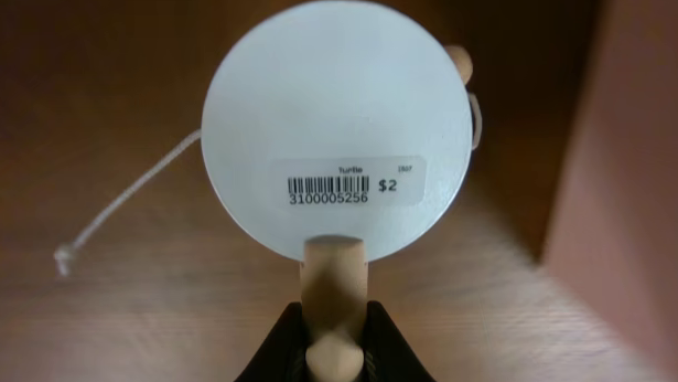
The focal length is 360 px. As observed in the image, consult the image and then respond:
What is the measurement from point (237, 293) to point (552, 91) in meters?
0.170

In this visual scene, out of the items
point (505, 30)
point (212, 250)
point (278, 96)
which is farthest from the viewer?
point (212, 250)

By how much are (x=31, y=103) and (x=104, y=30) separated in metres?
0.048

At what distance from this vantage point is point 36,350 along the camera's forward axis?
18.3 centimetres

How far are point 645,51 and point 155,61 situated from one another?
205 mm

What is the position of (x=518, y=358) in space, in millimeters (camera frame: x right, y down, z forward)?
(91, 84, 178)

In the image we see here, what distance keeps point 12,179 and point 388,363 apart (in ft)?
0.637

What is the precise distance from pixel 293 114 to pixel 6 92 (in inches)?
6.29

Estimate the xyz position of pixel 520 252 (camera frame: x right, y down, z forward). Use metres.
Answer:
(0.085, 0.029, 0.167)

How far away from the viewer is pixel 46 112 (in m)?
0.158

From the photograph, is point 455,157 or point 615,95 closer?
point 455,157

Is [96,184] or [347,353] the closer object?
[347,353]

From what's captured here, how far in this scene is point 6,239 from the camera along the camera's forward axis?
171 millimetres

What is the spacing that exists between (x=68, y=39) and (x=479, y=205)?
193 millimetres

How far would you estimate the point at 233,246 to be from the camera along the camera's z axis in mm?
170

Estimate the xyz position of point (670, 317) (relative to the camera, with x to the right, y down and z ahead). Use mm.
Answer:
(161, 61, 172)

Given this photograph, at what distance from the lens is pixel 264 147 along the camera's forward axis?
0.080m

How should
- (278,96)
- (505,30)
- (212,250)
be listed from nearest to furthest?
1. (278,96)
2. (505,30)
3. (212,250)

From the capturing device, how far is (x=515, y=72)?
0.150 metres

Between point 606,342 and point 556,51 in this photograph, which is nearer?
point 556,51

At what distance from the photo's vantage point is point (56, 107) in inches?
6.20

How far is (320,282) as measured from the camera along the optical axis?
0.081 metres

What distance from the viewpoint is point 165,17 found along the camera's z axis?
14.9 cm
